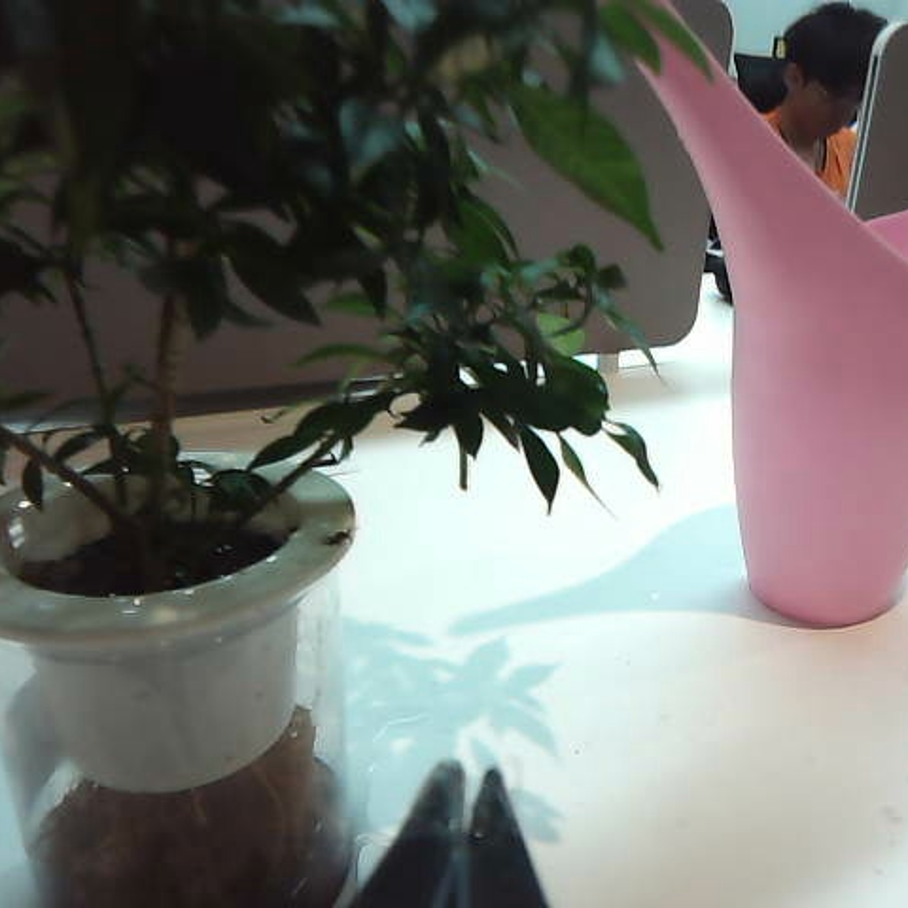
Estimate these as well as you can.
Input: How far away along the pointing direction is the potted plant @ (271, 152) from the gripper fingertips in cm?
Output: 8.9 centimetres.
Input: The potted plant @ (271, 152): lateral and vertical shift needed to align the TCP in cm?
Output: 4.0 centimetres left, 5.3 centimetres up.
